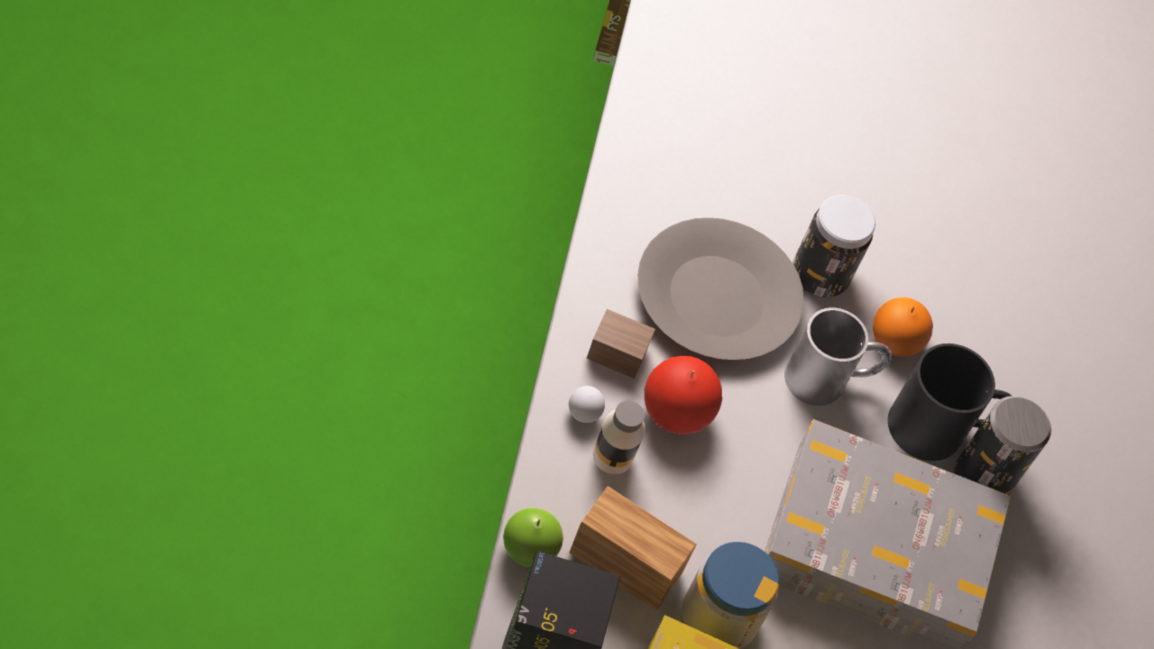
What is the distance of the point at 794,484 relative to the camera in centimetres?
214.8

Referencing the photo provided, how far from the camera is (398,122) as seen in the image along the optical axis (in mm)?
3587

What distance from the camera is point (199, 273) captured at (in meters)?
3.351

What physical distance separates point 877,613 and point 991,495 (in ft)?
0.591

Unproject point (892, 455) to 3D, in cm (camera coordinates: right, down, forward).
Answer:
(32.9, 13.7, 218.9)

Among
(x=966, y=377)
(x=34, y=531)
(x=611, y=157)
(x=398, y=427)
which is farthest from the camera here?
(x=398, y=427)

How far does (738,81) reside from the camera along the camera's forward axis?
250.8 centimetres

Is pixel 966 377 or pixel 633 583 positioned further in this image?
pixel 966 377

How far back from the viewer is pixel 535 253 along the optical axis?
348.9 centimetres

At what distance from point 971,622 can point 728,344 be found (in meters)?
0.404

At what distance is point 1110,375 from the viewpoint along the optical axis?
237.0 centimetres

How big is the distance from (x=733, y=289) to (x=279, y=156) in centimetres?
136.8

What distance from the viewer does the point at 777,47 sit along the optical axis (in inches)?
100.36

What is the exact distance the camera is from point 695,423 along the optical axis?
2.180 meters

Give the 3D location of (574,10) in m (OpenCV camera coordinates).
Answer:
(-0.004, -0.567, 3.797)

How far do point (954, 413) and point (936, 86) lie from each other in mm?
541

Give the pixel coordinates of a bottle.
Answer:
(619, 438)

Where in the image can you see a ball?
[586, 404]

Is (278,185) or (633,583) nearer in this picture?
(633,583)
